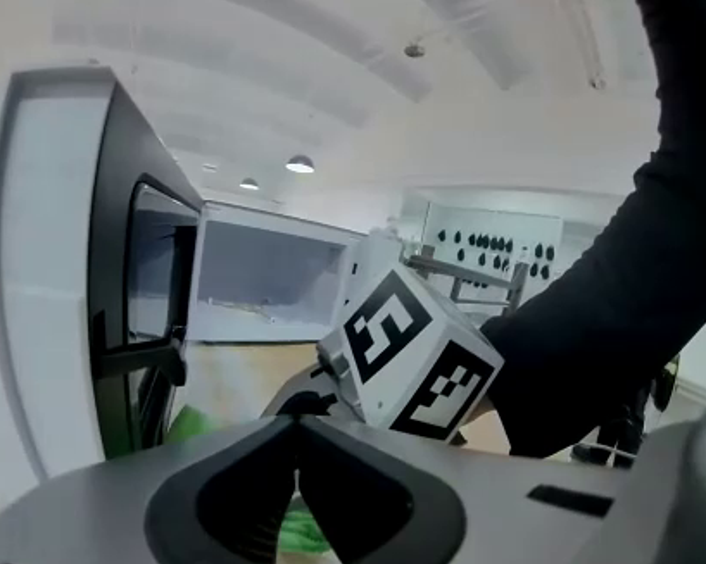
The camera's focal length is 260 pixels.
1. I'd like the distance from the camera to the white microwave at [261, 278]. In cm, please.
Approximately 62 cm.
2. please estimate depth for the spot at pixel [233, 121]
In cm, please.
Somewhere near 417 cm.
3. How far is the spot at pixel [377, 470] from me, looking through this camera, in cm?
It's roughly 7 cm from the lens.
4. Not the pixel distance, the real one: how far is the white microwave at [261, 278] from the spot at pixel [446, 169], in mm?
About 3663 mm, straight-line.
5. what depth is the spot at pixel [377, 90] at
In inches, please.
About 137 in.
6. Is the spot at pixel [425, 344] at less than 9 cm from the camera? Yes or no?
No
